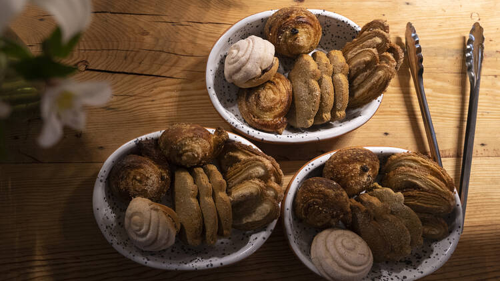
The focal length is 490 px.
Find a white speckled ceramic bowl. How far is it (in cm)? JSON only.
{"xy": [179, 250], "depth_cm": 59.2}
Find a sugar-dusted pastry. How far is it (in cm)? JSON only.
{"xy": [187, 207], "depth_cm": 56.7}
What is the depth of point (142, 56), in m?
0.707
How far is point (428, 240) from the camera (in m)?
0.640
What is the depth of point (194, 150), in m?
0.587
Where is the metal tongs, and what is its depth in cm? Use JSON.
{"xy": [473, 100], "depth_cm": 73.4}
